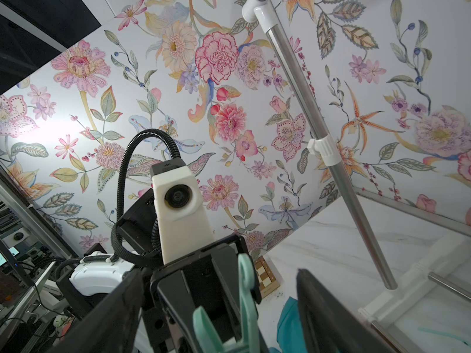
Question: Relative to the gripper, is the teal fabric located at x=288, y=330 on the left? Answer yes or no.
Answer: No

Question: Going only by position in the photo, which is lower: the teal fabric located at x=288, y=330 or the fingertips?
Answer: The teal fabric located at x=288, y=330

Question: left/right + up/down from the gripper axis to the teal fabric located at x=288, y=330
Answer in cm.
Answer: Right 13.9 cm; down 35.9 cm

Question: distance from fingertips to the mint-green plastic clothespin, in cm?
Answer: Roughly 2.8 cm

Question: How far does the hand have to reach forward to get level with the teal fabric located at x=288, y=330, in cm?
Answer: Roughly 15.9 cm

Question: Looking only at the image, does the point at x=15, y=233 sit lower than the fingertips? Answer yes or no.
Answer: No

